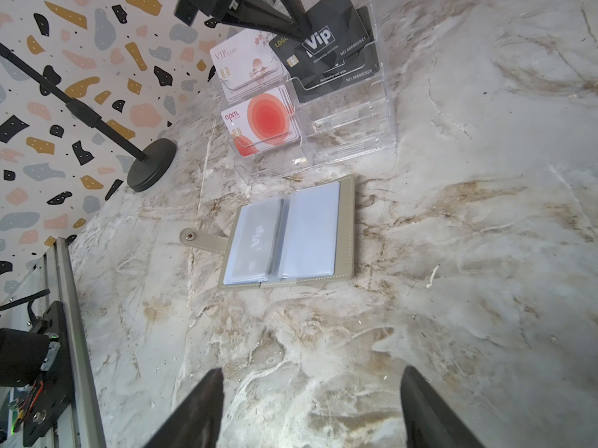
Operator: Does the hand's line of travel pass the red-circle cards at (265, 121) at a distance of 4.5 cm or less? Answer in JSON.
Robot: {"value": false}
Operator: How far to go forward till I'm level with the white-pinkish card at (248, 66) (centimetres)? Answer in JSON.
Robot: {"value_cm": 30.4}
Operator: remaining fingertip advance to the red-circle cards at (265, 121) (centimetres)? Answer in JSON.
Robot: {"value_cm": 27.9}
Operator: Give the vertical distance between the gripper's pointing direction and the black VIP card at (326, 38) in the hand-mounted camera view. In centimetres, please. Answer in JSON. Use signs: + is up.
Robot: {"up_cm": 12.3}
Operator: In the gripper's camera frame: up or down to point at the white-pinkish card at (248, 66)? Answer in JSON.
Robot: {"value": "up"}
Operator: From the jaws, how far left or right is the black VIP card at (326, 38) (centimetres)? Answer in JSON. Use signs: + is right.
Robot: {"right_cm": 1.1}
Operator: How far left or right should I steer the arm to line up with the white-pinkish card at (248, 66) (centimetres)? Answer in JSON. Positive means right.
Robot: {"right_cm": -7.8}
